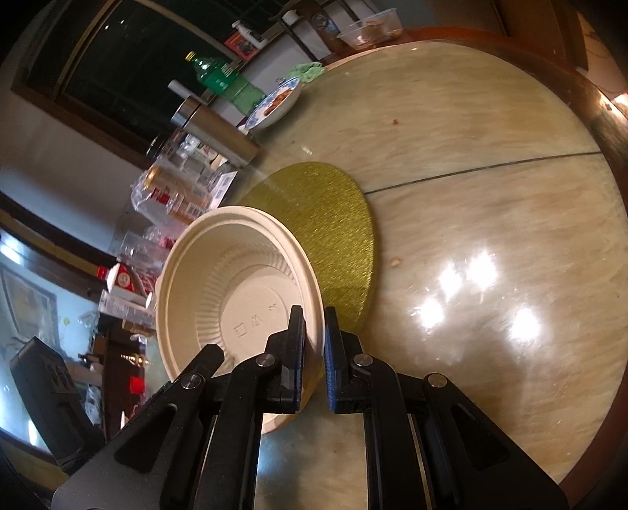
how much behind pixel <376, 96> is pixel <115, 164>
(Unit: inches) Answer in a sentence.
Pixel <115, 164> sits 32.4in further back.
how much behind pixel <196, 276> is pixel <223, 155>
(Unit: inches) Answer in a sentence.
Pixel <223, 155> sits 10.2in further back.
how much behind the round table at <491, 164> is pixel <384, 126>
(Unit: inches) Answer in a sentence.
Pixel <384, 126> sits 4.2in further back.
how much behind pixel <406, 242> is pixel <352, 96>
(Unit: inches) Answer in a sentence.
Pixel <352, 96> sits 5.9in further back.
Determine the distance from pixel <376, 96> to the round table at <491, 164>. (Unit: inches) Tell me briefly.
About 8.8in.
